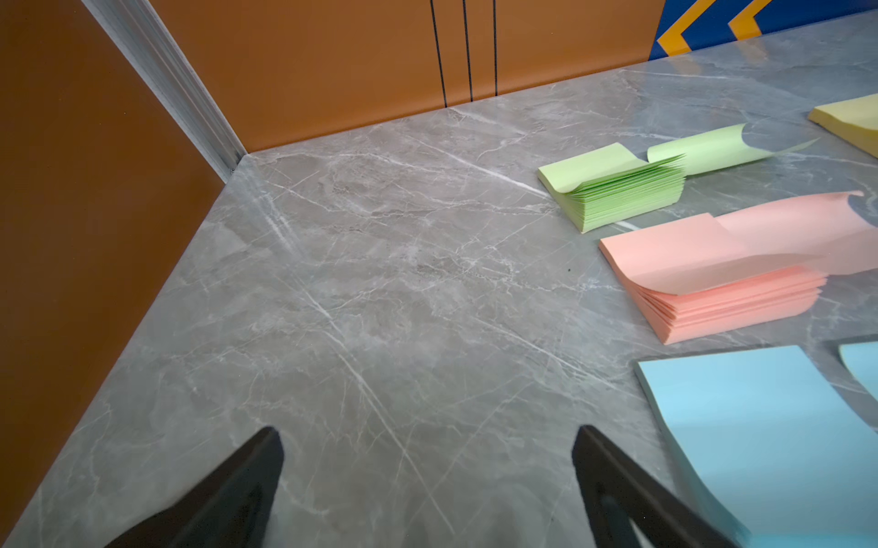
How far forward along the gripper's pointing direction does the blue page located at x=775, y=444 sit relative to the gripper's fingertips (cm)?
2.3 cm.
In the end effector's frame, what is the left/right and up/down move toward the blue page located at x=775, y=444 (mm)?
149 mm right, 35 mm down.
